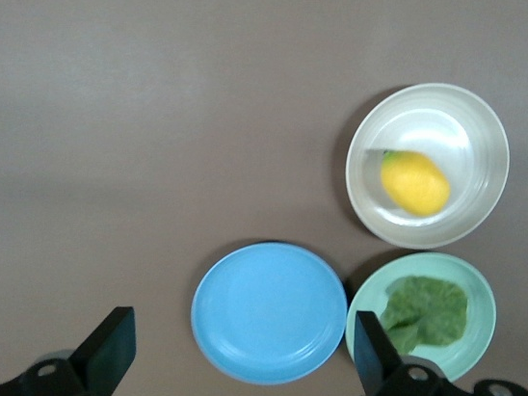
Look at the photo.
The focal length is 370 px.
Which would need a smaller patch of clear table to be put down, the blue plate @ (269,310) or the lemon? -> the lemon
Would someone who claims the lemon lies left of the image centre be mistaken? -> yes
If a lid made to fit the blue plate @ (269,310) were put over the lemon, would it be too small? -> no
